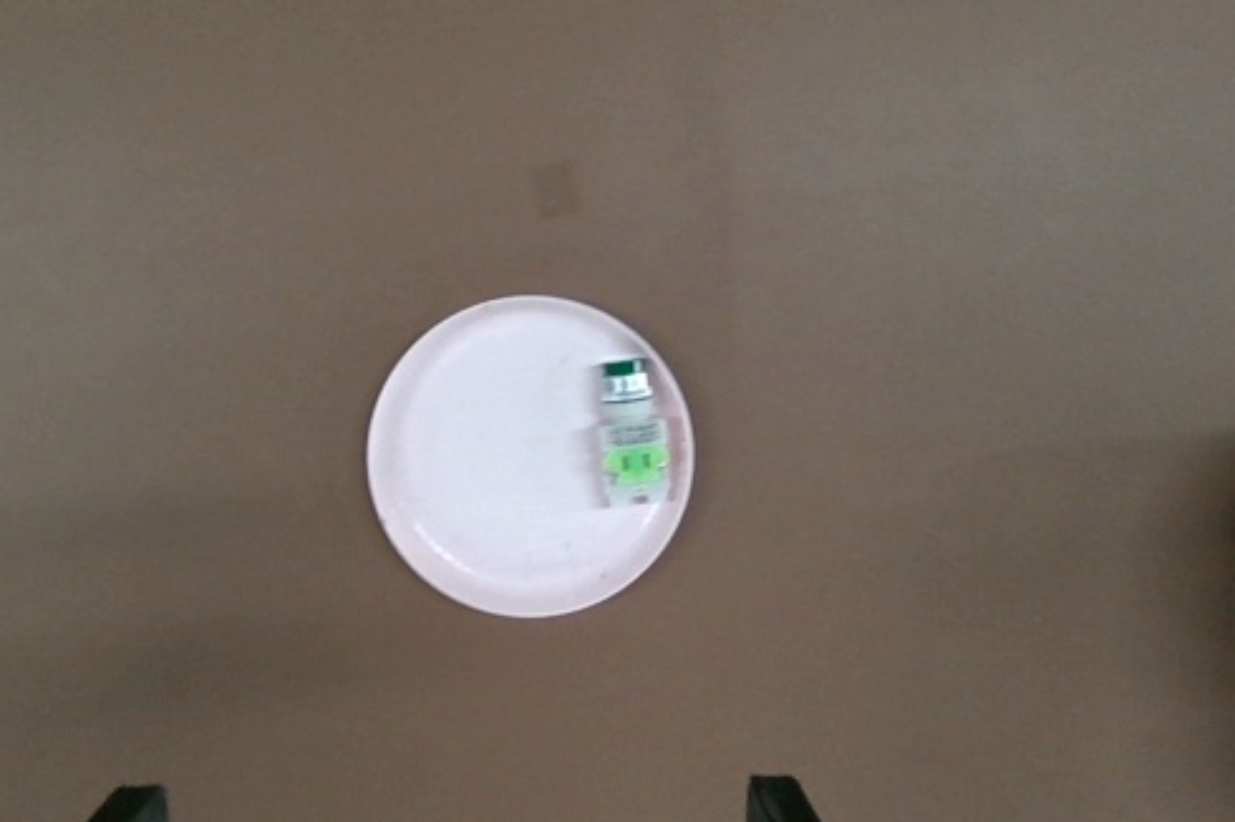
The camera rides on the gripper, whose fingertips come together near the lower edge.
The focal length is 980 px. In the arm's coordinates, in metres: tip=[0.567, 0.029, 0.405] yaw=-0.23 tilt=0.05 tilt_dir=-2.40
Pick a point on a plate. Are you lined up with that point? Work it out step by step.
Plate: pixel (470, 472)
Going straight down, the gripper lands at: (528, 449)
Offset right in the picture ≈ -0.035 m
Offset up in the picture ≈ -0.012 m
Picture right, in the arm's axes = (cos(yaw), sin(yaw)) = (cos(-0.23), sin(-0.23)) = (0.974, -0.228)
Picture up, in the arm's axes = (-sin(yaw), cos(yaw)) = (0.228, 0.974)
Move = offset right × picture right + offset up × picture up = -0.035 × (0.974, -0.228) + (-0.012) × (0.228, 0.974) = (-0.037, -0.004) m
New position = tip + move = (0.567, 0.029) + (-0.037, -0.004) = (0.530, 0.025) m
Length of the move = √((-0.037)² + (-0.004)²) = 0.037 m
Lined up (within 0.02 m)? 0.037 ≥ 0.02, so no
